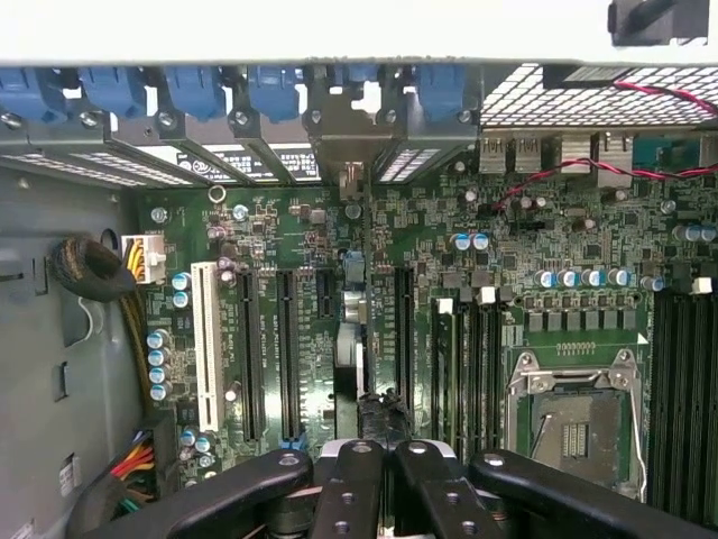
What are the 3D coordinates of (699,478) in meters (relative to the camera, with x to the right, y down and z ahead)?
(0.194, 0.116, 0.249)

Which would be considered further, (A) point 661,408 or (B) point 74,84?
(A) point 661,408

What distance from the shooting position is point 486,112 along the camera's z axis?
17.4 cm

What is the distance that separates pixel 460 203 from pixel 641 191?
9.9 cm

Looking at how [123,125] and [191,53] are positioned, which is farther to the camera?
[123,125]

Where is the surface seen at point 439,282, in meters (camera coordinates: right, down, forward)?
(0.043, 0.004, 0.235)

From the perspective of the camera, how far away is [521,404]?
9.49 inches

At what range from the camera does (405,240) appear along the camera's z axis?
0.233 metres

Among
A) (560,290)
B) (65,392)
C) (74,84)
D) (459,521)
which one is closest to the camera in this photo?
(459,521)

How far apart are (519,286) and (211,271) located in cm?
16.1

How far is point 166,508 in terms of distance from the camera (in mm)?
81

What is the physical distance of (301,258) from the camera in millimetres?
231

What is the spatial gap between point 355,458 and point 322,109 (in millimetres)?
90

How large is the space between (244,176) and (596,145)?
0.540ft

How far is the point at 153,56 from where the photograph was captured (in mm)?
79

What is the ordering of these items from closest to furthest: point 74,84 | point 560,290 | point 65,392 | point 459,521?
1. point 459,521
2. point 74,84
3. point 65,392
4. point 560,290

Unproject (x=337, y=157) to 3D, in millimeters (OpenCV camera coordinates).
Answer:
(-7, -40, 151)

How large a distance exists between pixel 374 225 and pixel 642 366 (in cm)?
16.9

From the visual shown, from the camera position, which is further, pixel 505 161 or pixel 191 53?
pixel 505 161

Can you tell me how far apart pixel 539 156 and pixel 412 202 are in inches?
2.59

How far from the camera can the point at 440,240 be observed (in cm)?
23.3

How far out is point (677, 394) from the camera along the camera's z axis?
242mm

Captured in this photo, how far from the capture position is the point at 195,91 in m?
0.106
